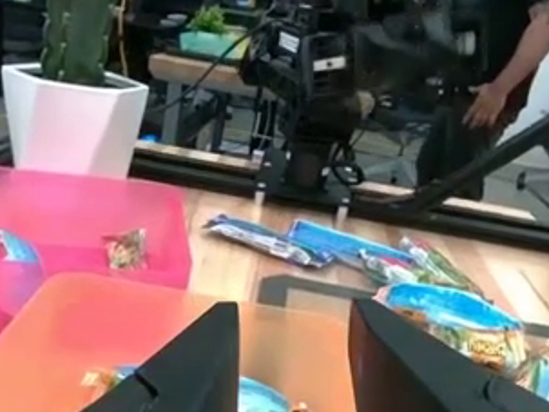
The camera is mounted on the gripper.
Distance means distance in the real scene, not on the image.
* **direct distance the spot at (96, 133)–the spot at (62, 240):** 109 millimeters
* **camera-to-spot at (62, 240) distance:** 539 millimeters
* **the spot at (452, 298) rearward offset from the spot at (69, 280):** 160 millimeters
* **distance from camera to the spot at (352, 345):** 101 millimeters
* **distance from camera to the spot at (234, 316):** 97 millimeters
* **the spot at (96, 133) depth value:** 565 millimeters
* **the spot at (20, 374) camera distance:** 317 millimeters
